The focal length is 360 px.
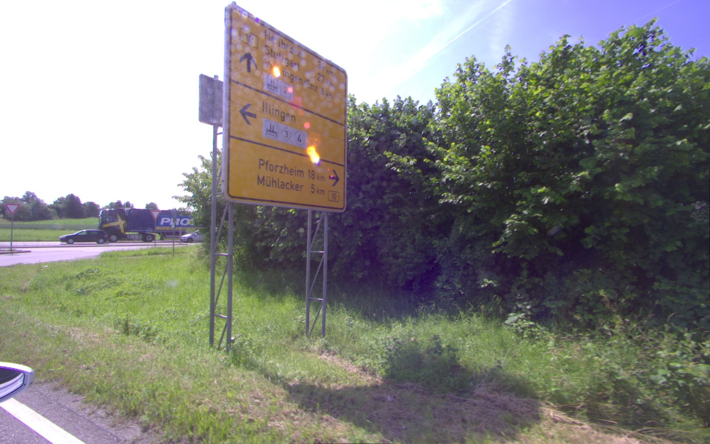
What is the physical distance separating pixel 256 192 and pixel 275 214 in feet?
15.4

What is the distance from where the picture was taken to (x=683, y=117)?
5461 millimetres

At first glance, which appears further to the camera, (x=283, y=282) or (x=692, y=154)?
(x=283, y=282)

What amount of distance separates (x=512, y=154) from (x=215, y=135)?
504 centimetres

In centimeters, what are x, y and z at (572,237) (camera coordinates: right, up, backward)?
(445, -17, -744)

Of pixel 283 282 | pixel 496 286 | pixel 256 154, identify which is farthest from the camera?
pixel 283 282

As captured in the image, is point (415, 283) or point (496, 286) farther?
point (415, 283)

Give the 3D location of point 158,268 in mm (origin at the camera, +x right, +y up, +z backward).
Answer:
(-7776, -1486, -14318)

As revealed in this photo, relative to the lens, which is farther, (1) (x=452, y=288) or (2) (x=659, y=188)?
(1) (x=452, y=288)

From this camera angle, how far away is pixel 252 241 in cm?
1179

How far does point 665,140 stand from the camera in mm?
5986

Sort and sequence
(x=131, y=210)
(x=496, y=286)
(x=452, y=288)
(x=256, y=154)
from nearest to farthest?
(x=256, y=154)
(x=496, y=286)
(x=452, y=288)
(x=131, y=210)

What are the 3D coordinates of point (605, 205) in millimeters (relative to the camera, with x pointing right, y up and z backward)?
(4169, 380, -6061)

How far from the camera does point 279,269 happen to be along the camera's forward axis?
11.2m

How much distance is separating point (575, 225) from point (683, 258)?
1503 millimetres

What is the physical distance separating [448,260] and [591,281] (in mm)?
2618

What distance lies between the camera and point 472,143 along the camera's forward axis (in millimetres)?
7198

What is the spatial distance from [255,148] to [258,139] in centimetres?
13

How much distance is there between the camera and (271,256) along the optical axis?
10417mm

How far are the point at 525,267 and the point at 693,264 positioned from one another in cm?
257

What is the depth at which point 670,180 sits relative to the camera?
5.39 meters

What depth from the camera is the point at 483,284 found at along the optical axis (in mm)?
6612

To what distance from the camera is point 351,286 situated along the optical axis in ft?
29.9
